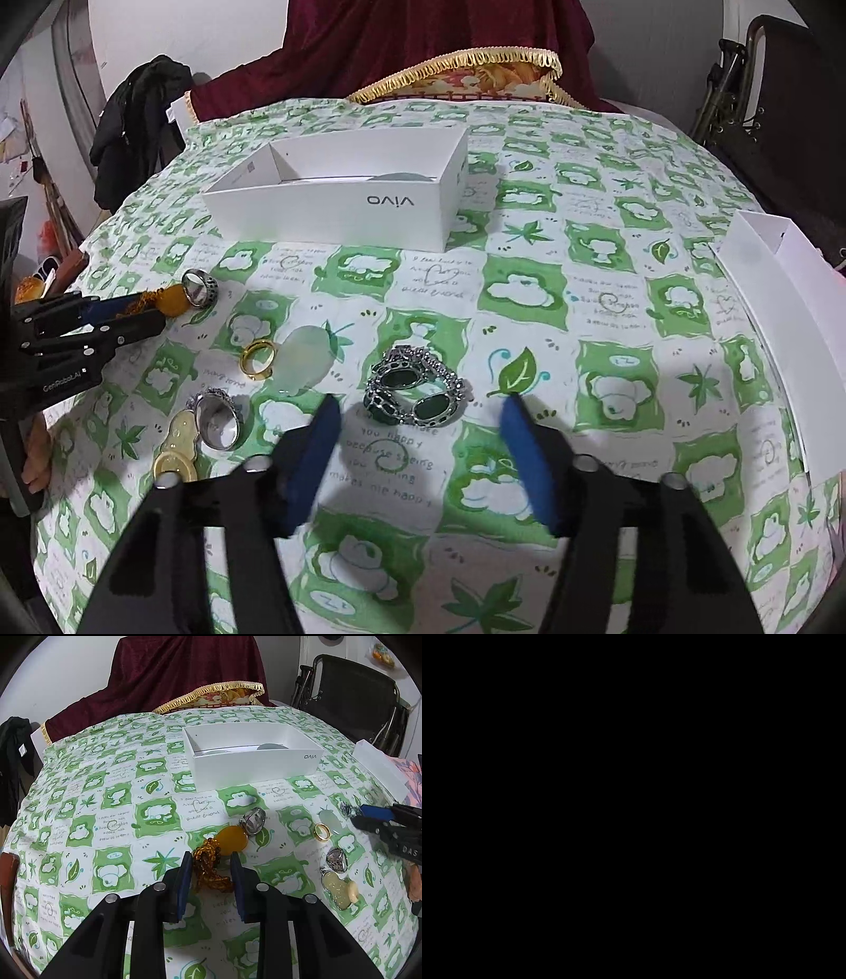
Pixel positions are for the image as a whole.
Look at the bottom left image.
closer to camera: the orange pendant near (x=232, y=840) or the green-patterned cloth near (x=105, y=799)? the orange pendant
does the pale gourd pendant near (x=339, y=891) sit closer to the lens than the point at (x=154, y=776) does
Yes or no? yes
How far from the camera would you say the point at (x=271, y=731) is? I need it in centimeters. 23.5 centimeters
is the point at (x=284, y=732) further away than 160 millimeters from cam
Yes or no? yes
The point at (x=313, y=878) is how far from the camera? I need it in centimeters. 11.2 centimeters
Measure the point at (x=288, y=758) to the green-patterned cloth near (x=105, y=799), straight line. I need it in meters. 0.229 meters
